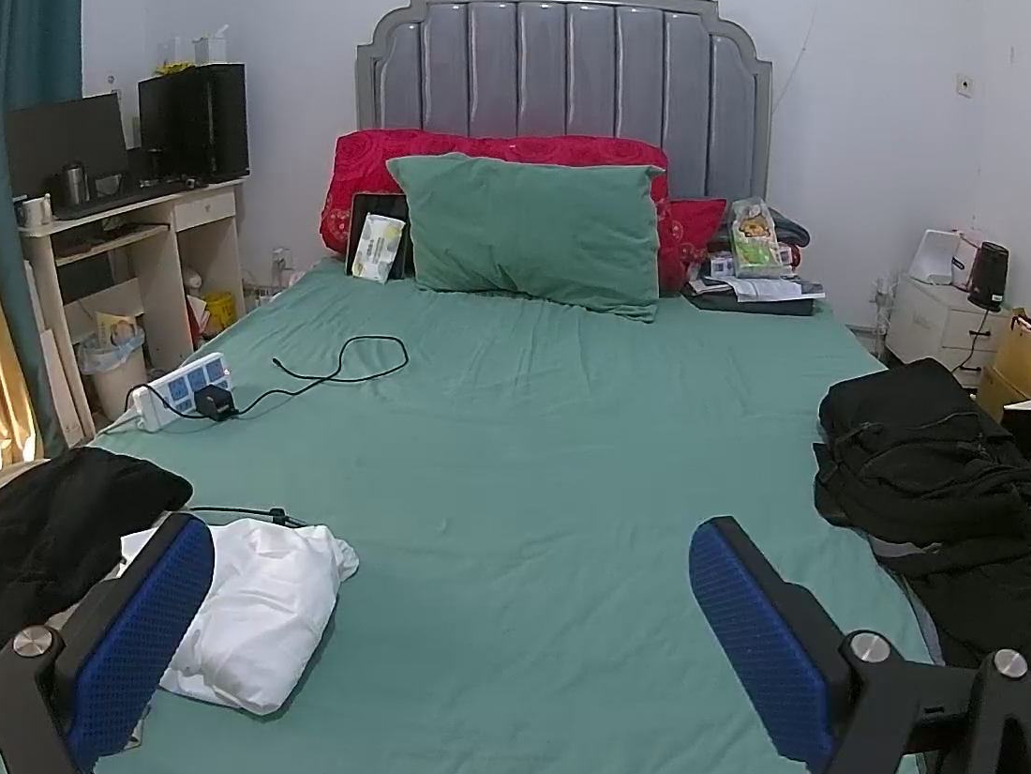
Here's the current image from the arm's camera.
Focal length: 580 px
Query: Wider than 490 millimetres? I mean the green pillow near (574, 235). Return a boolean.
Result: False
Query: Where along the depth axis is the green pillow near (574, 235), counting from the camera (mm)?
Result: Estimated at 1298 millimetres.
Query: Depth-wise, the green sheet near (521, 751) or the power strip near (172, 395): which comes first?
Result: The green sheet.
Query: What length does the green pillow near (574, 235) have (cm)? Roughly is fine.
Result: It's 61 centimetres long.
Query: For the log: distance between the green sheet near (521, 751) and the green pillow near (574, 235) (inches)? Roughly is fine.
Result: I get 44 inches.
